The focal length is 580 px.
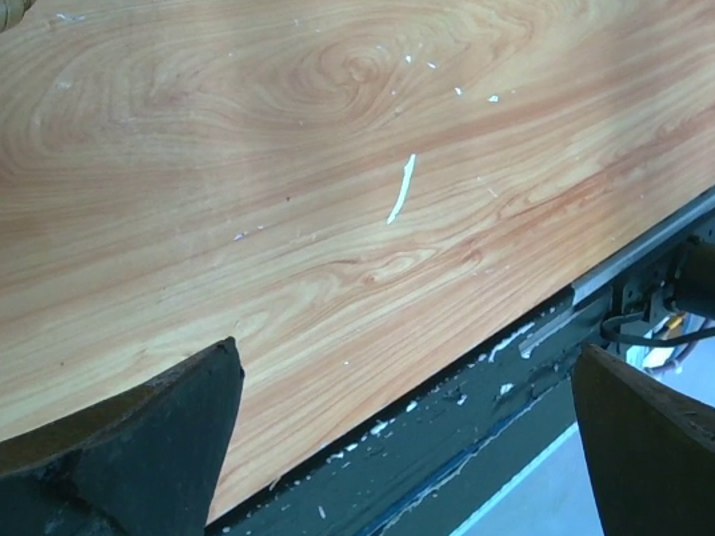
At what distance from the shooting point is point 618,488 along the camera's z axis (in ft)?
0.362

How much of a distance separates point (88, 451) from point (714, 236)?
1.841ft

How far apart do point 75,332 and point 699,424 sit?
0.605 ft

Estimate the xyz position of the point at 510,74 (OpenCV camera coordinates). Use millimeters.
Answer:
(78, -99, 291)

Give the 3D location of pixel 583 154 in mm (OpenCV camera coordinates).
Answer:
(141, -71, 350)

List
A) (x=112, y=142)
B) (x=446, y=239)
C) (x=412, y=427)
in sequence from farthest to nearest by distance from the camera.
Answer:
(x=412, y=427)
(x=446, y=239)
(x=112, y=142)

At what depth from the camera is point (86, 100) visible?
0.182m

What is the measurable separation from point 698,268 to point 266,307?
0.376 m

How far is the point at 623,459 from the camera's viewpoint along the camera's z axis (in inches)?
4.23

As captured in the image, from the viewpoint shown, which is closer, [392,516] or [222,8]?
[222,8]

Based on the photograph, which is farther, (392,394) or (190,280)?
(392,394)

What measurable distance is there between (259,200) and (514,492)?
30.6 cm

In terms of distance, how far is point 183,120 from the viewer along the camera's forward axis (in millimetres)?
201

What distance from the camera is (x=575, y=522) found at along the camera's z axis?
49.9 cm

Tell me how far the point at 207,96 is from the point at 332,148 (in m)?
0.055

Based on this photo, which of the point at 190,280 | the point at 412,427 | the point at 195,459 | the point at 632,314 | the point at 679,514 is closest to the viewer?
the point at 679,514

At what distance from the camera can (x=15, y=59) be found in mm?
169

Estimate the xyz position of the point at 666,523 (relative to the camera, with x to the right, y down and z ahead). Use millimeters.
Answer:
(51, 42, 89)

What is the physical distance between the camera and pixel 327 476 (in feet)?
0.947

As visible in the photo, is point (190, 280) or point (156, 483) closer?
point (156, 483)

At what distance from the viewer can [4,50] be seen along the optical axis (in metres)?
0.167

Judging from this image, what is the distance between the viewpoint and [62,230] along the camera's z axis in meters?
0.187

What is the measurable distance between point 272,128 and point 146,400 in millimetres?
139
